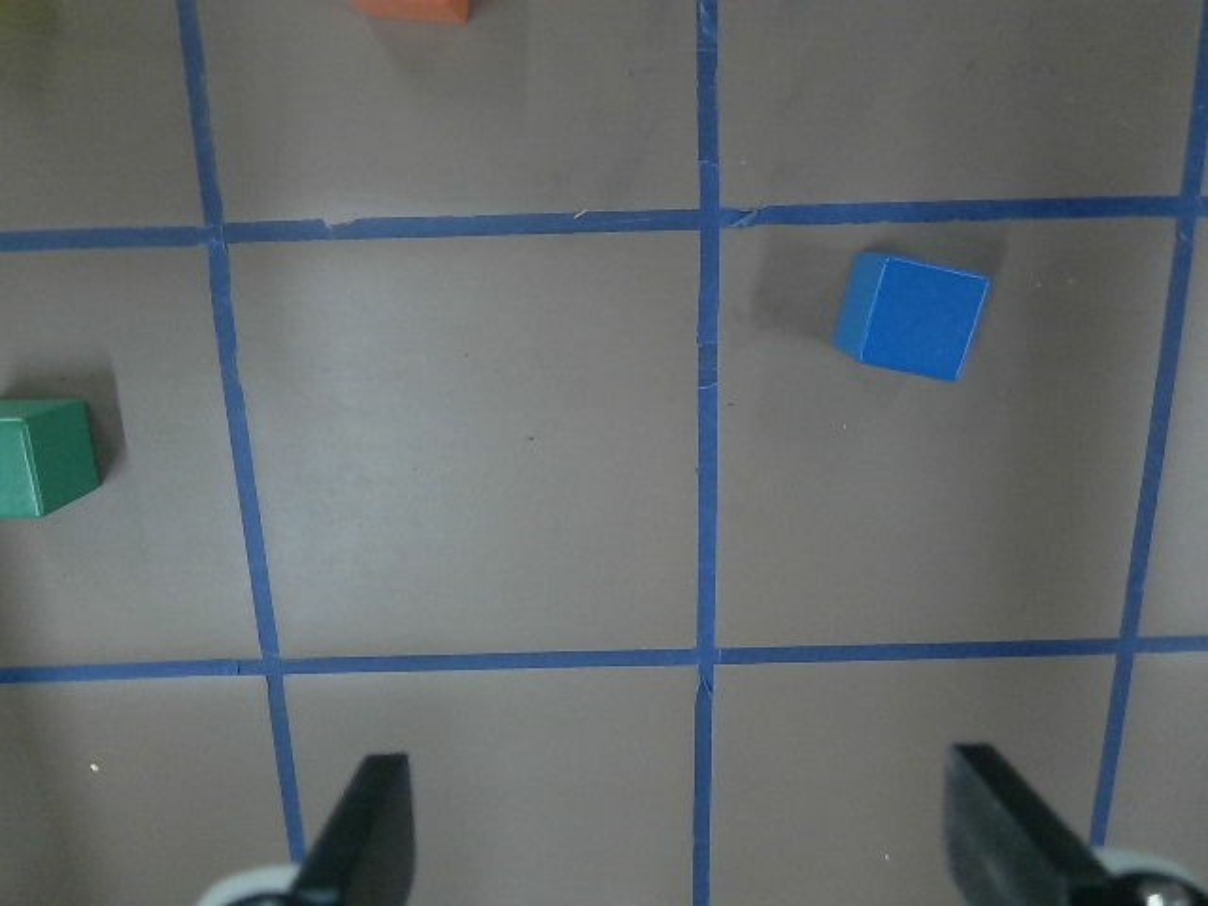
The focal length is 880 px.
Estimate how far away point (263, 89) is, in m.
0.418
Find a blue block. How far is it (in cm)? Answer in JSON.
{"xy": [912, 312], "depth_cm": 39.5}
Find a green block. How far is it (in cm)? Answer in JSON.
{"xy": [48, 463], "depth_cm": 42.8}
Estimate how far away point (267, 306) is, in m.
0.445
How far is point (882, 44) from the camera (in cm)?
41.3
